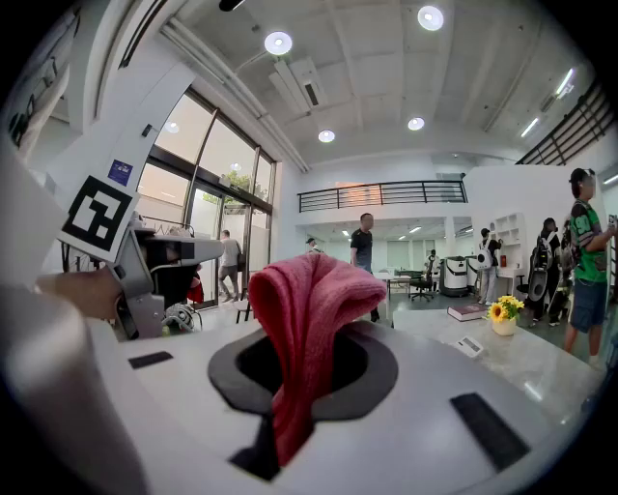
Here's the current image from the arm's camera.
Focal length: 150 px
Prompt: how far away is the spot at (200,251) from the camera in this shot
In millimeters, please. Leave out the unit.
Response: 123

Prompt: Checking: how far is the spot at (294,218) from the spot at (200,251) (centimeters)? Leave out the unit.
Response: 506.7

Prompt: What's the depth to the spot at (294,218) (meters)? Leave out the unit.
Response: 5.111

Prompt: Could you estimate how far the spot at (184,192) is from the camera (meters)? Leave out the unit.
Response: 2.248

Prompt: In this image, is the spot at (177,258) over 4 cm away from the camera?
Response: yes

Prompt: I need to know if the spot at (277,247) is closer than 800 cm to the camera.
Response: yes

